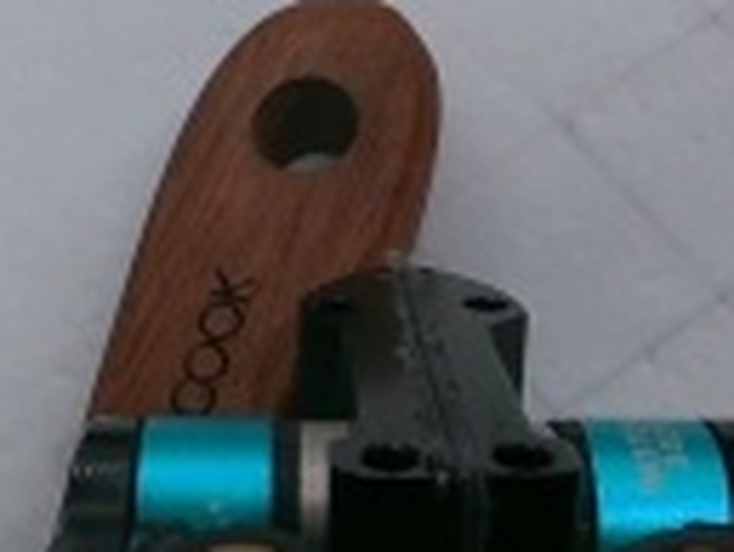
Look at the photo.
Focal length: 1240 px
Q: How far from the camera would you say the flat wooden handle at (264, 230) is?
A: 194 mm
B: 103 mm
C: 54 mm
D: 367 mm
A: B
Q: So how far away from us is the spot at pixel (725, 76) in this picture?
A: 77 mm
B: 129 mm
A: B
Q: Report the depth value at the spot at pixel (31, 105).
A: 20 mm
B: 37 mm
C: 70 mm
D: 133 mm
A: D
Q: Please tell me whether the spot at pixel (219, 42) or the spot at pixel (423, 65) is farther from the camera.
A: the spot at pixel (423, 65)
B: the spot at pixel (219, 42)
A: B
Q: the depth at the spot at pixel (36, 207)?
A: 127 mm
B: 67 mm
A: A
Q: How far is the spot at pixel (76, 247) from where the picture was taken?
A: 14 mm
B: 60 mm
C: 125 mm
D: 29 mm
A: C
